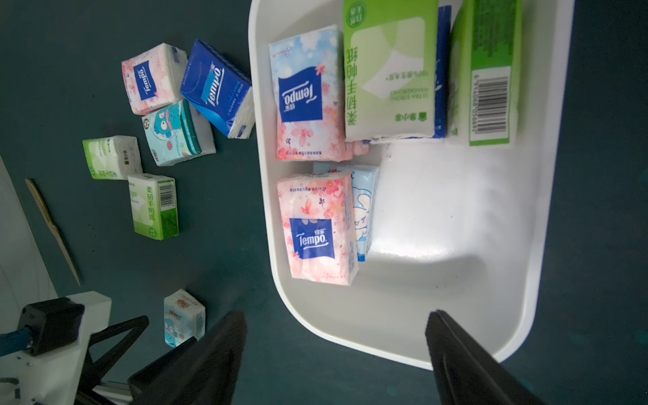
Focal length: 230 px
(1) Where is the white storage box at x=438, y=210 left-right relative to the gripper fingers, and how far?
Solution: Right: 3.4 in
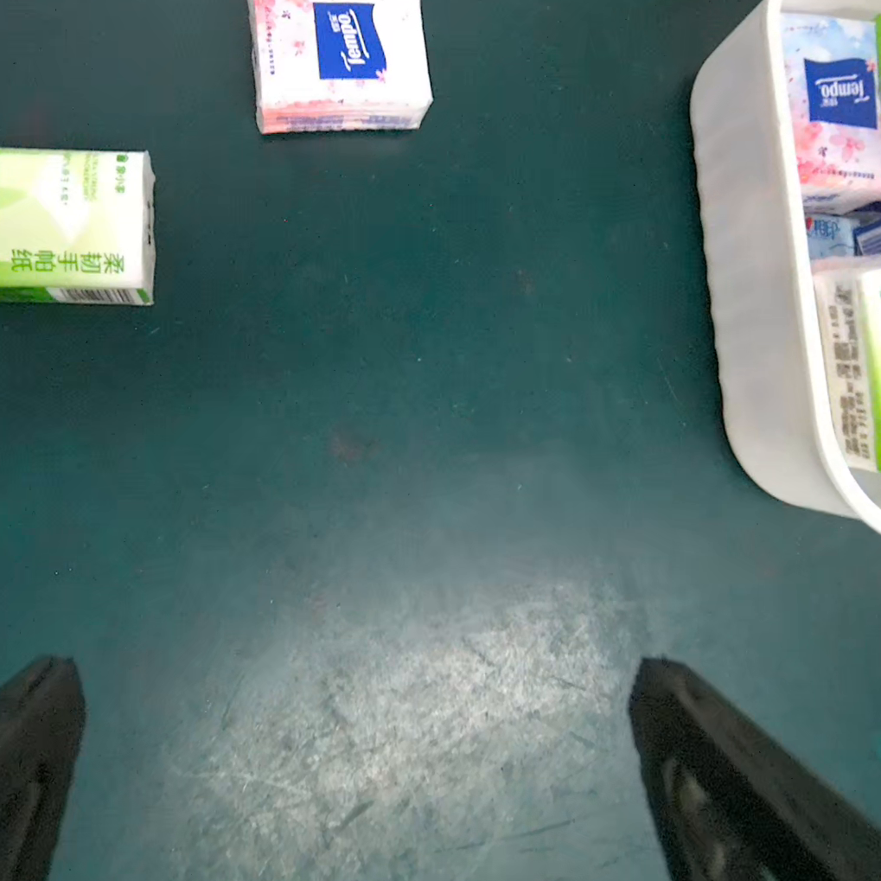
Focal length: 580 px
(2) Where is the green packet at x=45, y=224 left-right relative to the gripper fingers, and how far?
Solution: Left: 4.6 in
